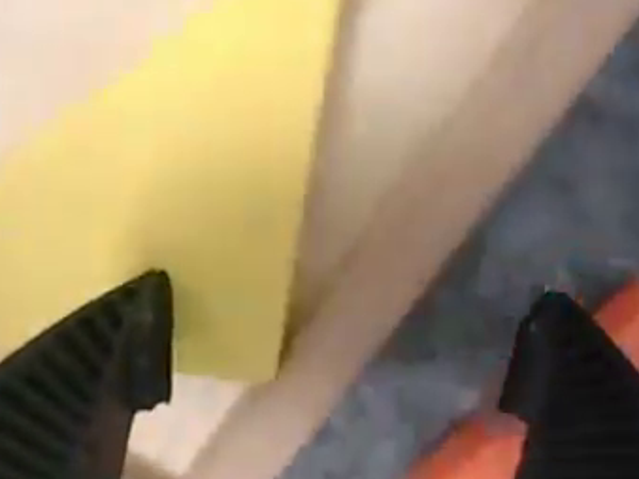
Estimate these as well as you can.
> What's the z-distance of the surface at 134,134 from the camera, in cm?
11.7 cm
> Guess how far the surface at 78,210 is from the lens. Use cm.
12.0 cm
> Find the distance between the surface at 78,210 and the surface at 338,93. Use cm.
4.1 cm
